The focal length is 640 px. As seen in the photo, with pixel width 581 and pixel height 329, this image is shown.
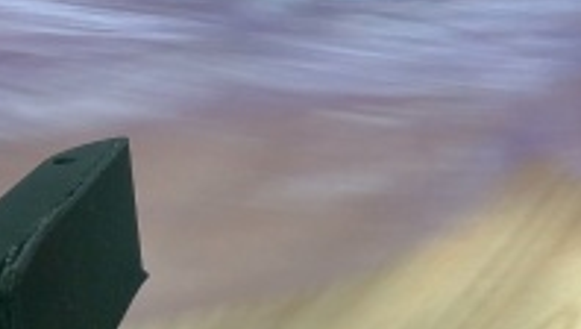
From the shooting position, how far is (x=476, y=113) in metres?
0.184

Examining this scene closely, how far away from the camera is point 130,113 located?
18.8 centimetres

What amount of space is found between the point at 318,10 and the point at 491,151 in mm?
76

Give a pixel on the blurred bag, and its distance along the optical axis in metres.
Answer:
(294, 22), 0.209 metres

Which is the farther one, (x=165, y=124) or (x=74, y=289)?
(x=165, y=124)

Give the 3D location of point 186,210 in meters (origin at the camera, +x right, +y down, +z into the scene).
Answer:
(-0.027, 0.012, 0.169)

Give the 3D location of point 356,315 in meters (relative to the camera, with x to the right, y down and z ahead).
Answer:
(0.016, 0.036, 0.149)

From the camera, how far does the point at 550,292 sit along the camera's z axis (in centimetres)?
15.1

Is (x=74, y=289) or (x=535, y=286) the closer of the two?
(x=74, y=289)

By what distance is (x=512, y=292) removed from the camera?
151 millimetres

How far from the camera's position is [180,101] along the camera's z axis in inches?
7.48

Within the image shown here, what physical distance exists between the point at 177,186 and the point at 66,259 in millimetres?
93

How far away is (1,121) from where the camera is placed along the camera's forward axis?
0.188 metres

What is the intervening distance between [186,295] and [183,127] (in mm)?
51

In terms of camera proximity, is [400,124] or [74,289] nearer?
[74,289]

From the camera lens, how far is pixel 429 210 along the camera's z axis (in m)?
0.166

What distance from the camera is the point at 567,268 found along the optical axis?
154mm
